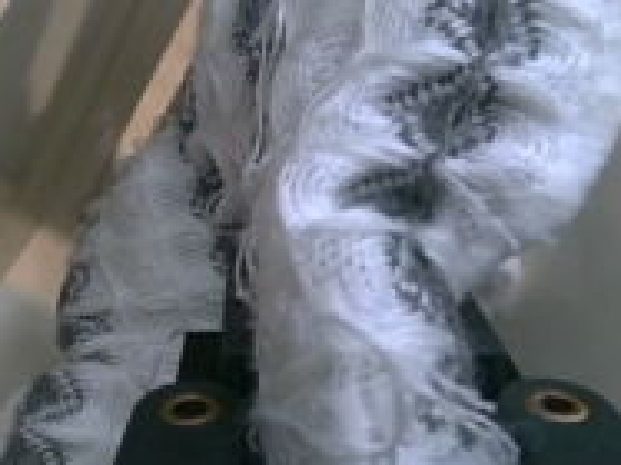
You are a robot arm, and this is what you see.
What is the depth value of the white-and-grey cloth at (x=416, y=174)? around 8.0 cm
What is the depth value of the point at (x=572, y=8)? around 8.5 cm
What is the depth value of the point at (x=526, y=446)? around 6.8 cm
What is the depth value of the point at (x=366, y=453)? around 6.5 cm
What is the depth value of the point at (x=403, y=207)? around 8.0 cm
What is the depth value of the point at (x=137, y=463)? around 6.4 cm
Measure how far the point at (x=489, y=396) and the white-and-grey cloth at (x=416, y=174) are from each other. around 2.5 cm
